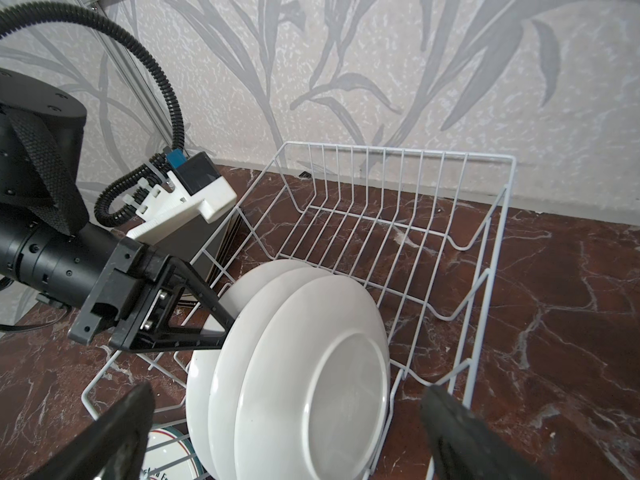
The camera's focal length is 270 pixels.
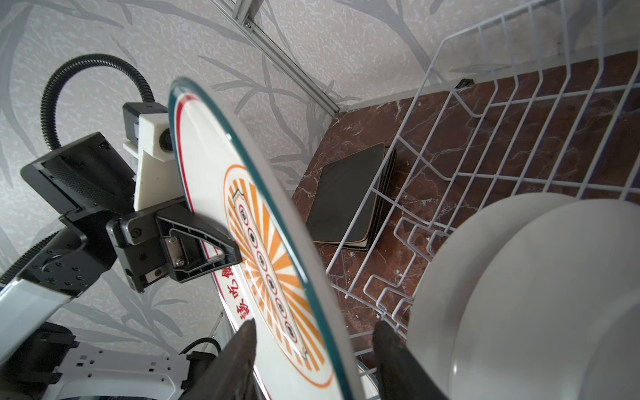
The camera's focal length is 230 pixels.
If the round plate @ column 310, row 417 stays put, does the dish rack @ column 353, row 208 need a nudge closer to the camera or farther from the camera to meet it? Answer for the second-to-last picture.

Closer

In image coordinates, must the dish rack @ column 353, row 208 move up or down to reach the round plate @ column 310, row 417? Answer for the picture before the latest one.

Down

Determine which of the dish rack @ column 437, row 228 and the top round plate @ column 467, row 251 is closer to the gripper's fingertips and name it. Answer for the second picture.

The top round plate

